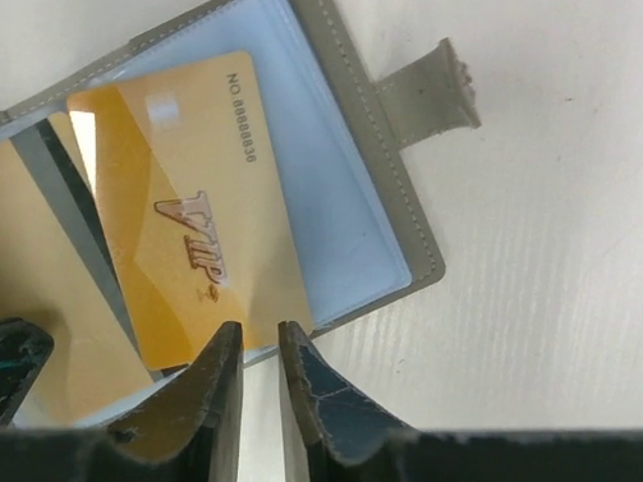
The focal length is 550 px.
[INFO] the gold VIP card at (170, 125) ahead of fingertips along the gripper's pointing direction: 5.1 centimeters
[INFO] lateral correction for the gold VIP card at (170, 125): left
